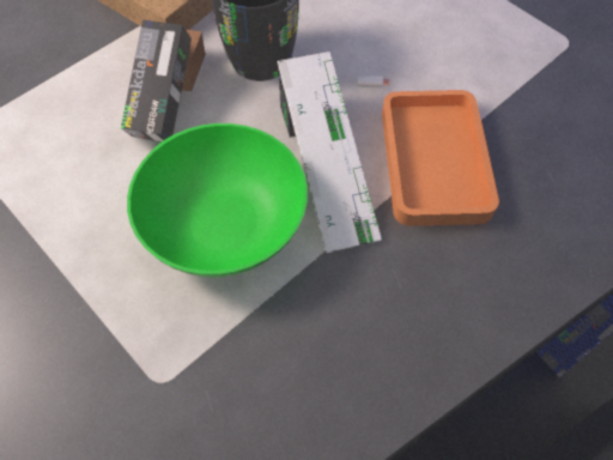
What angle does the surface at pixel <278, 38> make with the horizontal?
Roughly 86 degrees

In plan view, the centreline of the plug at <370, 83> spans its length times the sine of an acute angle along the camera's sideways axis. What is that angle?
Roughly 88 degrees

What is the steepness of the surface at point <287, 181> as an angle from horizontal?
Roughly 58 degrees

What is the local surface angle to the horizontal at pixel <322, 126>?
Roughly 17 degrees

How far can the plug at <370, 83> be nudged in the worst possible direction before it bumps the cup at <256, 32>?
Roughly 72mm

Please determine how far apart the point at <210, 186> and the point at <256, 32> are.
Roughly 152mm

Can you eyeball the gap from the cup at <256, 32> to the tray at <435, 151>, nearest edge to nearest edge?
Roughly 109mm

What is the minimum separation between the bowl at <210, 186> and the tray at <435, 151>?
Roughly 85mm

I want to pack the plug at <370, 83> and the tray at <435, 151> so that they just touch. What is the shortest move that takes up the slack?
Roughly 23mm

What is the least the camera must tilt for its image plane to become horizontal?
Roughly 30 degrees

